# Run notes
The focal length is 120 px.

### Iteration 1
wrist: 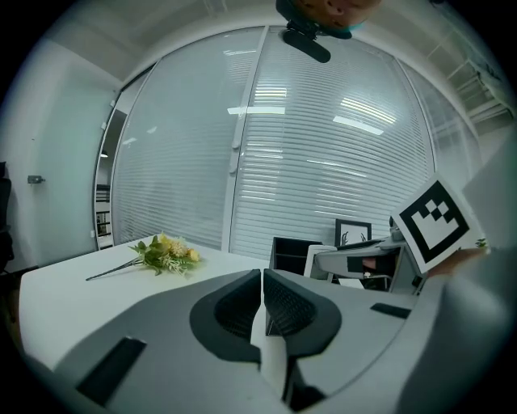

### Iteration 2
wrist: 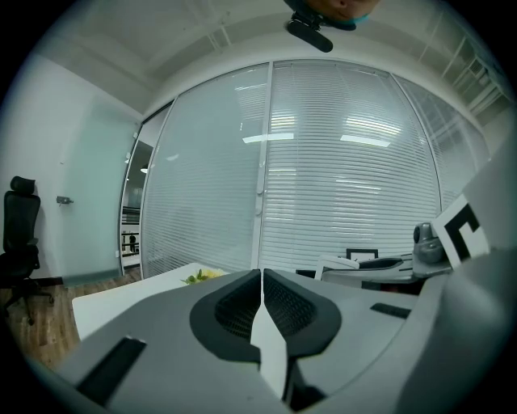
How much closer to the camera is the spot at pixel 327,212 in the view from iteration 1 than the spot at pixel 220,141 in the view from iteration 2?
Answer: 24.9 cm
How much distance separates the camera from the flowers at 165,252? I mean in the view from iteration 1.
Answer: About 26.4 cm
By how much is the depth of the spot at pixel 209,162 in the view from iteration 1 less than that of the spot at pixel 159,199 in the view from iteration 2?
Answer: 32.1 cm
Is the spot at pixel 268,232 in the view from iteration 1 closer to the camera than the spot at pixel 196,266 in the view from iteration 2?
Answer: Yes
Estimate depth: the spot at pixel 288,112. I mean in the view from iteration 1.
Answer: About 42.5 cm
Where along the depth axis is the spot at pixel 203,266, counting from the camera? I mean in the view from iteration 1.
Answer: About 34.1 cm
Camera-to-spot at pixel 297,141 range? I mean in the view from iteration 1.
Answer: About 43.2 cm
